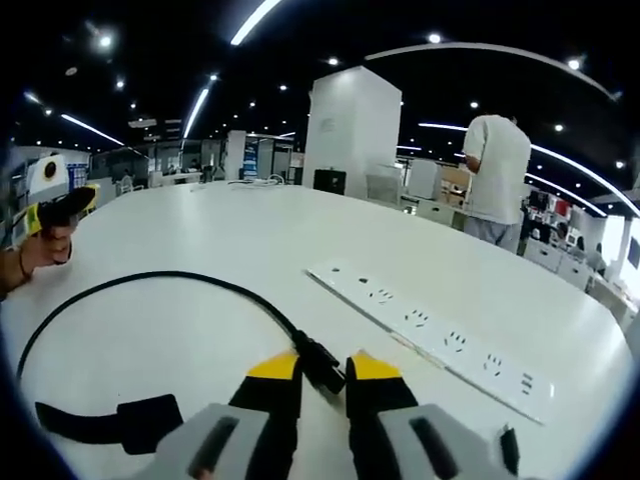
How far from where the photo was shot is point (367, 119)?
242.0 cm

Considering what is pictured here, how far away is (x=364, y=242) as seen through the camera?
0.36 meters

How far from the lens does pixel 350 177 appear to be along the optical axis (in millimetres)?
2568

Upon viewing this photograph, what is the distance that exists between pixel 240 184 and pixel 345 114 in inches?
78.83

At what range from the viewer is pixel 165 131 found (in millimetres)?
4434

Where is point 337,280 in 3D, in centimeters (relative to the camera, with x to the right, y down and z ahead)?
(1.8, 4.2, 21.8)

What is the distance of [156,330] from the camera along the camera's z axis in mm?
114

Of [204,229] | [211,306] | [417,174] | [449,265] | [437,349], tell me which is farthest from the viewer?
[417,174]

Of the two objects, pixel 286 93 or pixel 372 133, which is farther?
pixel 286 93

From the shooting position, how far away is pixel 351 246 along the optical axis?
332mm

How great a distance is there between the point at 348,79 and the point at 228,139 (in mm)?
4481

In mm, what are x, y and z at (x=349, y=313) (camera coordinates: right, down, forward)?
(25, 63, 173)

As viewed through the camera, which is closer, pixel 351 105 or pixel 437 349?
pixel 437 349

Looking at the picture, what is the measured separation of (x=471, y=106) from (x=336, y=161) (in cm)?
283.1

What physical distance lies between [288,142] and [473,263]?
5.96 meters

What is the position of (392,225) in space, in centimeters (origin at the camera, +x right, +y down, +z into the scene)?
(18.6, -3.9, 52.4)

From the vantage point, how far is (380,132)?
2.63 meters

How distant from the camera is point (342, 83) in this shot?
234.8 cm

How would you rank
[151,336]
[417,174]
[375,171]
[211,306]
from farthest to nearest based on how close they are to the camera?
[375,171] > [417,174] > [211,306] > [151,336]

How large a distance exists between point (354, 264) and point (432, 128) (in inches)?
210.47

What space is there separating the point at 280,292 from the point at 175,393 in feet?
0.43

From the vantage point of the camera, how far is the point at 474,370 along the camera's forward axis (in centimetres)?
10.4

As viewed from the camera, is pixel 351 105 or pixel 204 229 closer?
pixel 204 229
